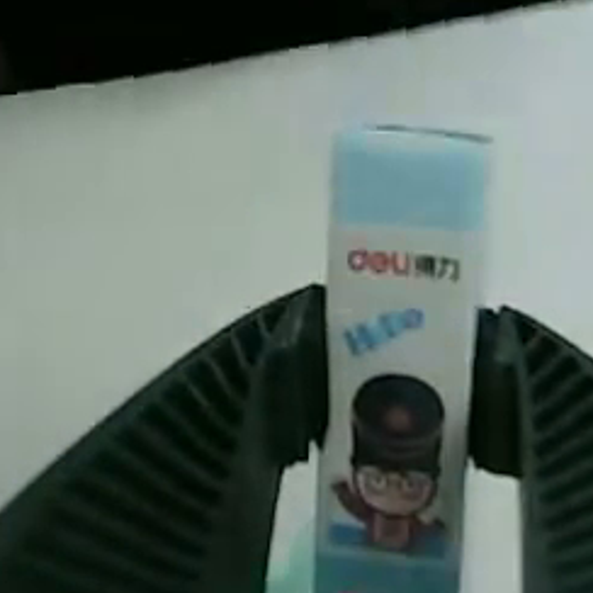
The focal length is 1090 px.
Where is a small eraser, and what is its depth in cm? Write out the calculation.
Position in the image: (409, 188)
Endpoints: (332, 414), (468, 422)
Size in pixels = √((468 − 332)² + (422 − 414)²) = 136 px
Real size ≈ 1.7 cm
Distance = focal length × real size / size in pixels = 1090 × 1.7 / 136 = 13.6 cm
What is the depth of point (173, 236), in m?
0.51
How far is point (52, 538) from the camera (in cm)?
9.4
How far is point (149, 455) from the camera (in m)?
0.10
